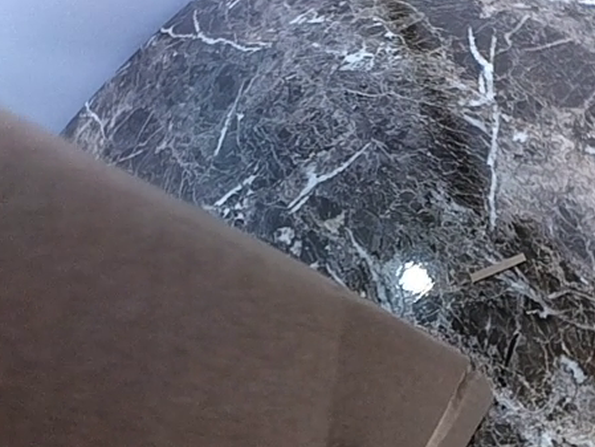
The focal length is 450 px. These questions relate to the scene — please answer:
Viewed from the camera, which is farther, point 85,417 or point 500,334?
point 500,334

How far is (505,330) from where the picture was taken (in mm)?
198

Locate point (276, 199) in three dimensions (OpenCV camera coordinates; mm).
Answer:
(-15, -17, 319)

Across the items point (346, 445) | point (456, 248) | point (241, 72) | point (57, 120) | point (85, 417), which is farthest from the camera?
point (57, 120)

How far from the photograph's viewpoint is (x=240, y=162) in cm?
36.1

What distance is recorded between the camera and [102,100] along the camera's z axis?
605mm

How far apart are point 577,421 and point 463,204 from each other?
13.1 centimetres

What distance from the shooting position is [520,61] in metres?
0.267

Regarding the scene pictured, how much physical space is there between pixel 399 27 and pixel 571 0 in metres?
0.141

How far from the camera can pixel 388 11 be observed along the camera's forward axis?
36.3cm

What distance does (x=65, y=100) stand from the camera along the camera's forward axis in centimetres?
67.2

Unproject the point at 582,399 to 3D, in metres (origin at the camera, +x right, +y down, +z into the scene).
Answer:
(0.126, 0.078, 0.164)

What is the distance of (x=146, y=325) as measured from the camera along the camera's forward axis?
60 millimetres

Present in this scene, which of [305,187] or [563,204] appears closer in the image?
[563,204]

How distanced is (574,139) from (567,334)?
11.3 cm

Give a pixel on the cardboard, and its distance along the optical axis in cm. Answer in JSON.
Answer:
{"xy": [157, 365], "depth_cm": 6.0}

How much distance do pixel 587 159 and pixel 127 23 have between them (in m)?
0.672

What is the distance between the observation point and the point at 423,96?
11.61 inches
